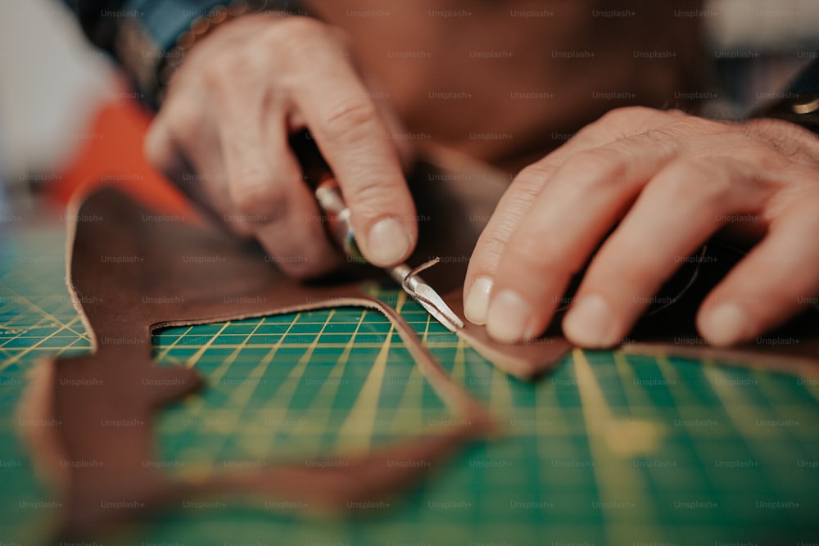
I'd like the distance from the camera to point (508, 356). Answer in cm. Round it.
19 centimeters.
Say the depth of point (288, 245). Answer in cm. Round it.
26 centimeters.
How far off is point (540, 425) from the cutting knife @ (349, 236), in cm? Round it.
11 centimeters.
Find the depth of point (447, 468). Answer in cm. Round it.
16 centimeters.
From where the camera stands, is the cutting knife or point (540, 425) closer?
Point (540, 425).
